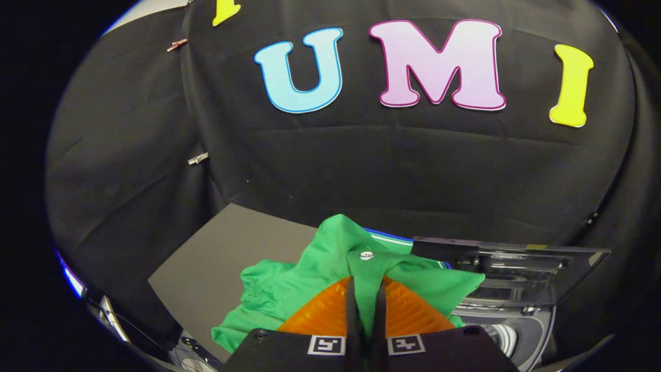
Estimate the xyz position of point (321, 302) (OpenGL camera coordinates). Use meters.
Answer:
(-0.008, -0.071, -0.103)

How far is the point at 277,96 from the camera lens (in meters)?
0.717

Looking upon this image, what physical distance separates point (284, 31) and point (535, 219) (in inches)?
47.37

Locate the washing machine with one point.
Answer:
(512, 333)

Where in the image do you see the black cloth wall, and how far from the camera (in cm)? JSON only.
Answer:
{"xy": [363, 171], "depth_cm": 77.7}

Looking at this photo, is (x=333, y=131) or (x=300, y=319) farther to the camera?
(x=333, y=131)

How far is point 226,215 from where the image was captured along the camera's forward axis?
474 millimetres

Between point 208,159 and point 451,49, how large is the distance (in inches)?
45.06

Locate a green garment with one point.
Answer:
(309, 273)

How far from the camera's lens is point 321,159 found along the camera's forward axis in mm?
818

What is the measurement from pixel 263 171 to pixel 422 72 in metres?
0.794

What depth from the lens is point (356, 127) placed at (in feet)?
2.248

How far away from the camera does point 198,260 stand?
1.256 ft

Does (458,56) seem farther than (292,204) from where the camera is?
No

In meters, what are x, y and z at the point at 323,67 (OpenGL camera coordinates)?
(-0.039, 0.418, -0.597)

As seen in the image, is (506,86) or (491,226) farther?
(491,226)

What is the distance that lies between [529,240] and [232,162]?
144.5cm

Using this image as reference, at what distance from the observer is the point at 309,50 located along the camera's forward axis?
57.0 cm

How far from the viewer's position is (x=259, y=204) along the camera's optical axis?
1175mm

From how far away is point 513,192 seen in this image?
0.563m
